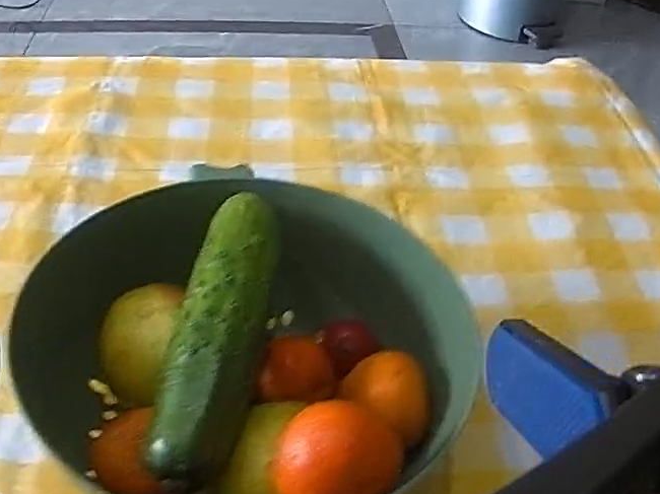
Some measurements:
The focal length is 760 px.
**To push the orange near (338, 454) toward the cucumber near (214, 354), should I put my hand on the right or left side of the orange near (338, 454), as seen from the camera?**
right

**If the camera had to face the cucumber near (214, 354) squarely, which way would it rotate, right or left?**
left

